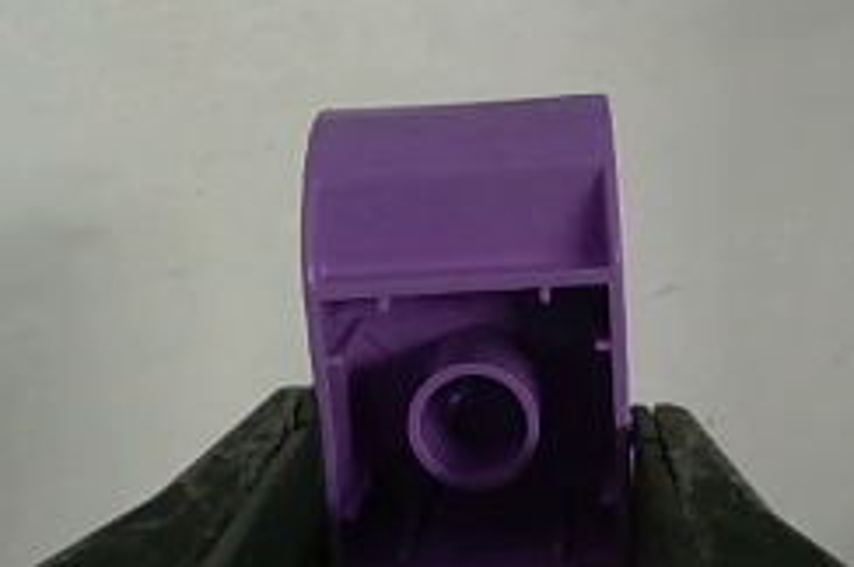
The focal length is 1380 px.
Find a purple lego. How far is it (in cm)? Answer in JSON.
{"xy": [463, 225], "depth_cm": 13.6}
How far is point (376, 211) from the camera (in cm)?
13.7
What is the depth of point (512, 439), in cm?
14.3
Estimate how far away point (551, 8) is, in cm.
38.0
